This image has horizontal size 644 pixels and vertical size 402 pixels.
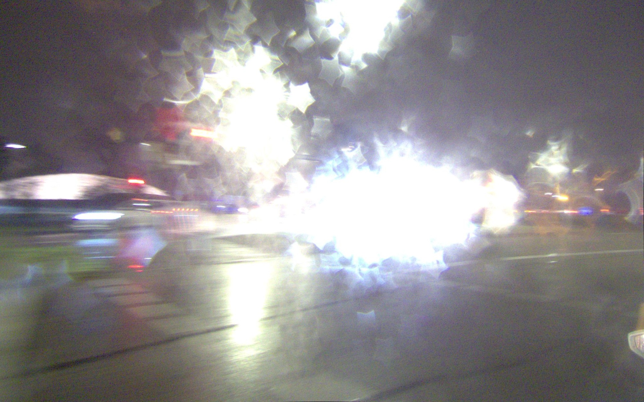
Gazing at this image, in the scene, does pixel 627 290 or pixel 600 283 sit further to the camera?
pixel 600 283

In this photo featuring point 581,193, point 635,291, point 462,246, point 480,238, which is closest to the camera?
point 635,291

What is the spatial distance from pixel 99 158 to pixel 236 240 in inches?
2729

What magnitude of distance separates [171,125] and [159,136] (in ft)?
9.57

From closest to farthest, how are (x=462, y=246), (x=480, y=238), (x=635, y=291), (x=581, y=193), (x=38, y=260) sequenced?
1. (x=635, y=291)
2. (x=38, y=260)
3. (x=462, y=246)
4. (x=480, y=238)
5. (x=581, y=193)

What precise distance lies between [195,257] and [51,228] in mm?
14838

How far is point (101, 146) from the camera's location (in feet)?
216

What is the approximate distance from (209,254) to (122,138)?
2612 inches

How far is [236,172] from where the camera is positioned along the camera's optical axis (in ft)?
223

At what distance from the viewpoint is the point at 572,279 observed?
20.9ft

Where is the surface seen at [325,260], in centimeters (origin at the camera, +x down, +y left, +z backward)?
(126, -3, -760)

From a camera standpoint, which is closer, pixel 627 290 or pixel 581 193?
pixel 627 290

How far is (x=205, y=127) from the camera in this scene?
7.98 m

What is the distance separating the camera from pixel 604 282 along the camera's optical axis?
614 cm

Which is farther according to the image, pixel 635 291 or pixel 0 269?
pixel 0 269

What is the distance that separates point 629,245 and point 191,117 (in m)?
13.9

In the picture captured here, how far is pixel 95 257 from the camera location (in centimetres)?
780

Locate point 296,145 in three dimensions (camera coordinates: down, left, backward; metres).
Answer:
(-2.07, 1.06, -12.27)

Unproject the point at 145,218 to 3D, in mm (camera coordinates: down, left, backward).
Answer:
(695, 8287, -15308)

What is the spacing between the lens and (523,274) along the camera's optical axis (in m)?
6.57

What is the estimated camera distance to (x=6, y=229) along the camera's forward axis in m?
16.7

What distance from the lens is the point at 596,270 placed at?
6975 millimetres

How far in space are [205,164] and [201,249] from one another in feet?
7.95
